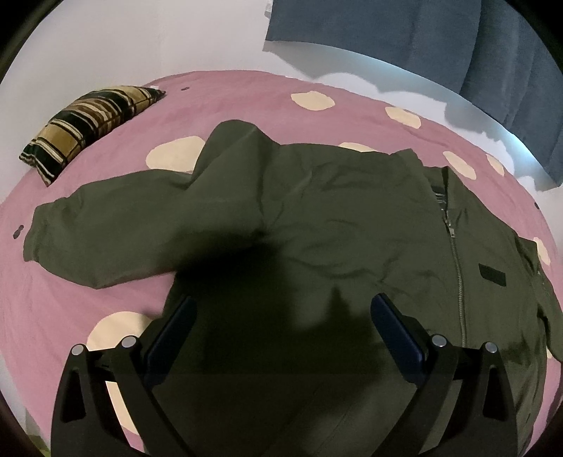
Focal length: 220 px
Input: Compared with the spot at 242,293, is the olive green zip jacket at 334,225 closer to the camera? Format: JSON
Output: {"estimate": false}
